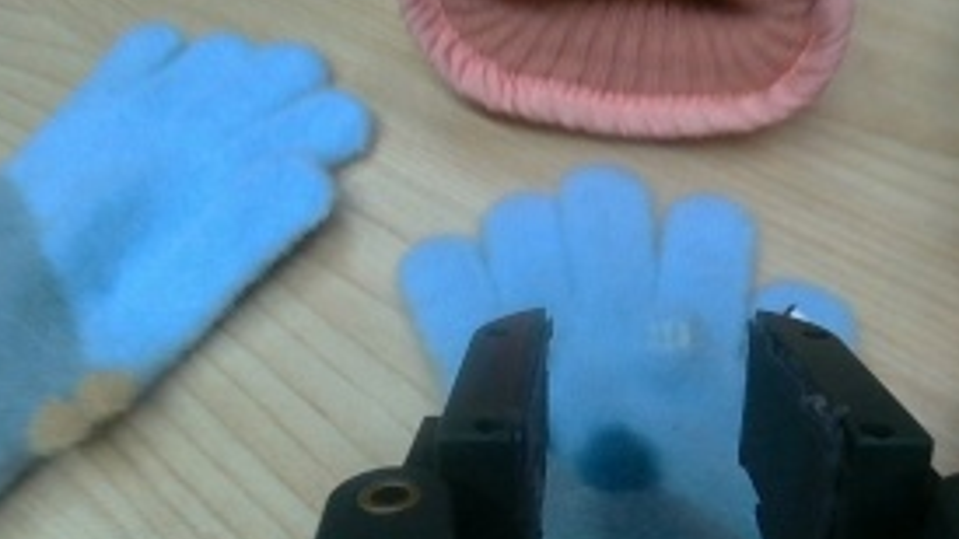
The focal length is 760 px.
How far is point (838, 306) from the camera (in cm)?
15.6
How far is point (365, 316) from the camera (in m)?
0.16
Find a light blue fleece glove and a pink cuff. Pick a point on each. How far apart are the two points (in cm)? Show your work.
Light blue fleece glove: pixel (71, 274), depth ≈ 15.4 cm
Pink cuff: pixel (617, 29), depth ≈ 16.8 cm
Difference in the image plane ≈ 12.5 cm
Depth difference = 16.8 - 15.4 = 1.4 cm
Straight-line distance = sqrt(difference in the image plane^2 + depth difference^2) = sqrt(12.5^2 + 1.4^2) = 12.6 cm
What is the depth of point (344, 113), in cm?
18.4
